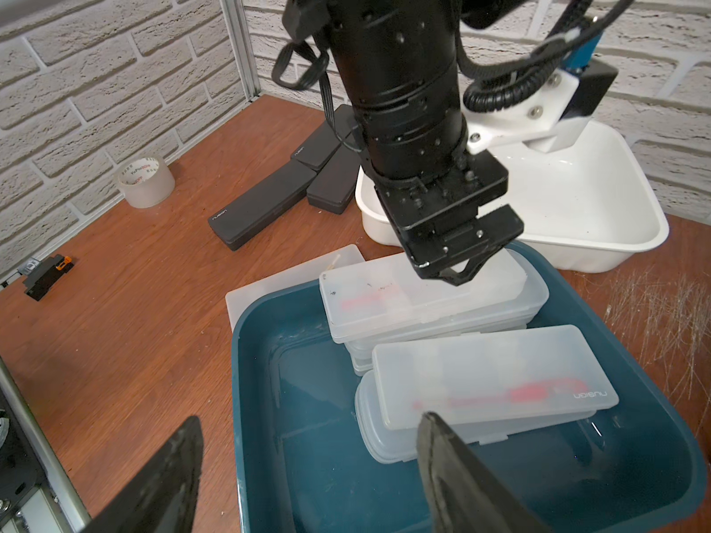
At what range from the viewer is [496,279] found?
0.314 m

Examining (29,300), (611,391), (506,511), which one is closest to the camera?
(506,511)

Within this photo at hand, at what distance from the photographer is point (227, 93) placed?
0.737 metres

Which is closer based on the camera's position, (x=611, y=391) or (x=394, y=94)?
(x=394, y=94)

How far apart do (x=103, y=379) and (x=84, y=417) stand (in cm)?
4.2

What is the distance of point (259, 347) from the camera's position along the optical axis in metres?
0.342

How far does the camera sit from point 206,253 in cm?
45.6

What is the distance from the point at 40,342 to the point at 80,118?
1.257 feet

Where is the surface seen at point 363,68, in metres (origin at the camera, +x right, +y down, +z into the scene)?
(0.003, -0.088, 0.144)

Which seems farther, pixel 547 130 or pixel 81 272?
pixel 81 272

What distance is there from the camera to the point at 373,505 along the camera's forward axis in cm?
28.6

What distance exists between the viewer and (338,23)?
0.133m

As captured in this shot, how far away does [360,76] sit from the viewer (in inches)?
5.80

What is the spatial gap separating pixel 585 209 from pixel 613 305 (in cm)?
14.8

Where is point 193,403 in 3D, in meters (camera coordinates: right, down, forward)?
(-0.193, 0.151, 0.332)

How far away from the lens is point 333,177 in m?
0.521

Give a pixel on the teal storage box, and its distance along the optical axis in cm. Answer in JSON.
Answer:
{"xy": [261, 416], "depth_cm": 30.4}

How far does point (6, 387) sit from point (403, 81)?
561mm

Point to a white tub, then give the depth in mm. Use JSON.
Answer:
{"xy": [571, 198], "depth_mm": 510}
